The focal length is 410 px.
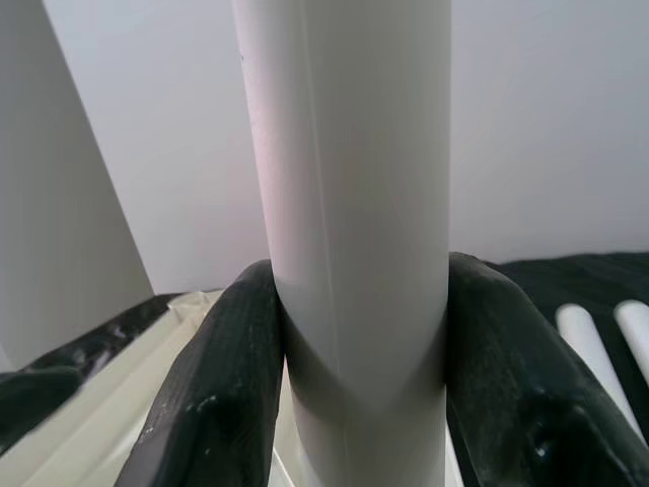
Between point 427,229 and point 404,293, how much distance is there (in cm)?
1.1

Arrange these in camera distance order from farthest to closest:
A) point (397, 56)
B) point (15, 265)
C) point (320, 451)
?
point (15, 265) > point (320, 451) > point (397, 56)

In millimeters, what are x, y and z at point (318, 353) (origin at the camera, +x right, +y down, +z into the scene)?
(-1, 21, 74)

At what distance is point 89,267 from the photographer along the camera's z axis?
0.861m

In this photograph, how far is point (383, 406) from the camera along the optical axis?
0.243 feet

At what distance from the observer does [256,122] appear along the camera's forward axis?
0.070m

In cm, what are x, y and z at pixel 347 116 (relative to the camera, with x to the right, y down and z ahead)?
(0.4, -1.8, 6.1)

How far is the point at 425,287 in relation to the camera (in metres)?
0.071

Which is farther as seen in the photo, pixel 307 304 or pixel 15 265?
pixel 15 265

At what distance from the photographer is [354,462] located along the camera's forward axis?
79 mm

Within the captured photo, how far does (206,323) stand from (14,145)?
3.151 ft

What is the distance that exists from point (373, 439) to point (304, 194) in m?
0.048

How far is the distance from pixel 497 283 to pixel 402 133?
0.031 metres

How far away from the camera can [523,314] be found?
2.49 inches

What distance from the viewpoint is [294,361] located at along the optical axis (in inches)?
3.08

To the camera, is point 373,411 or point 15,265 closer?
point 373,411

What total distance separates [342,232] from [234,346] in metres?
0.024

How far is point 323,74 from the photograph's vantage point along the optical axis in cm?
6.0

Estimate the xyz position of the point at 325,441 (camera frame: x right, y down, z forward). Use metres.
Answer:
(0.000, 0.040, 0.080)

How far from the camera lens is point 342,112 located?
2.40 inches

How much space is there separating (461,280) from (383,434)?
3.2 cm

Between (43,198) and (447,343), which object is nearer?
(447,343)

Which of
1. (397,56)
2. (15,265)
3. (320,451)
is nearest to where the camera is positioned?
(397,56)
